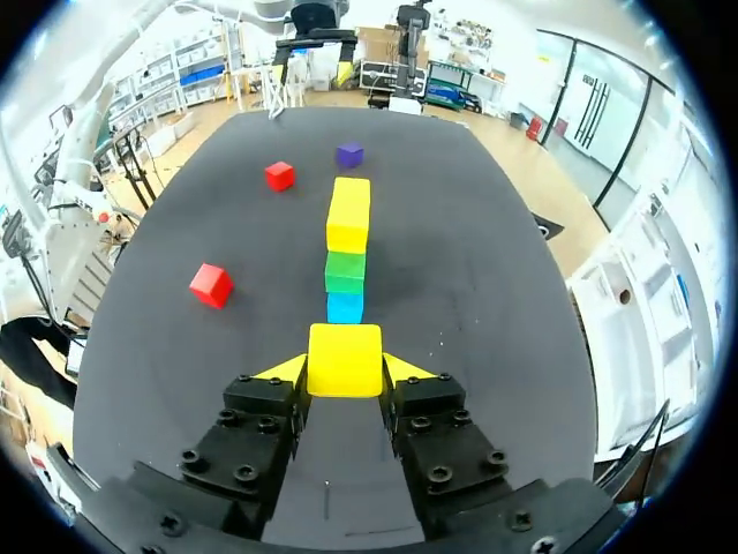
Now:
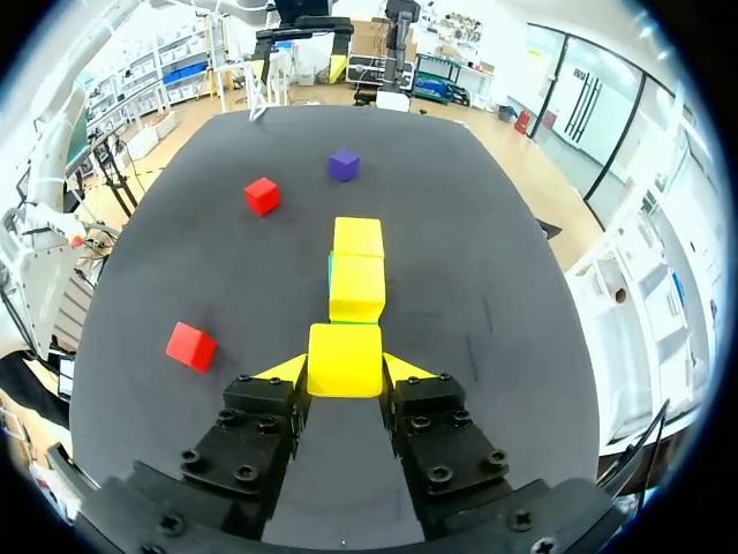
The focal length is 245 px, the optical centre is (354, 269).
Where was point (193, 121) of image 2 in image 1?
[210, 122]
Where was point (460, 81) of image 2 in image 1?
[472, 88]
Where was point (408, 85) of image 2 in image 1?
[421, 92]
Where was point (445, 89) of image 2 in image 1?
[457, 96]
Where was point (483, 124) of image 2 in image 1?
[495, 131]
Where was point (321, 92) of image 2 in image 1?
[335, 98]
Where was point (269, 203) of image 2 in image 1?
[285, 182]
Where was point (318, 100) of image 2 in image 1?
[332, 104]
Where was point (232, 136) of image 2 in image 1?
[252, 131]
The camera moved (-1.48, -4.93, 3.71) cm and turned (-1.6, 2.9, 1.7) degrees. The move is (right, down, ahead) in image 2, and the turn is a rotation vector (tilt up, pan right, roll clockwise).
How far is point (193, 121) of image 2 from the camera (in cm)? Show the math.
Same point in image 1: (210, 122)
Lens distortion: too large to triangulate
Estimated depth ~ 219.8 cm
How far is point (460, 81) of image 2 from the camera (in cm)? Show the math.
Same point in image 1: (472, 88)
Lens distortion: too large to triangulate
Estimated depth ~ 289.1 cm
